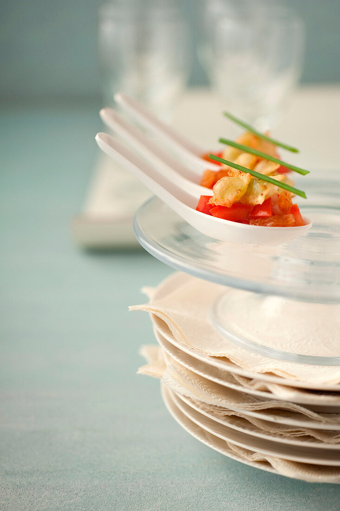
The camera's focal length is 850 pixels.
What's the z-distance of the spoon handle seen at (146, 173) from the camera?
(a) 0.48 metres (b) 0.89 metres
(a)
camera to point (78, 425) distance pls
(a) 0.79 metres (b) 0.52 metres (c) 0.23 metres (d) 0.34 metres
(b)
Need to know the nearer one: point (72, 402) or point (192, 356).
(a) point (192, 356) (b) point (72, 402)
(a)
So how far away from us is point (152, 385) in this picture?
(a) 0.85 metres (b) 0.37 metres (c) 0.56 metres
(c)
Give me the direct distance from the spoon handle seen at (146, 173) to point (72, 402).
(a) 0.16 metres (b) 0.26 metres (c) 0.10 metres (d) 0.06 metres
(a)
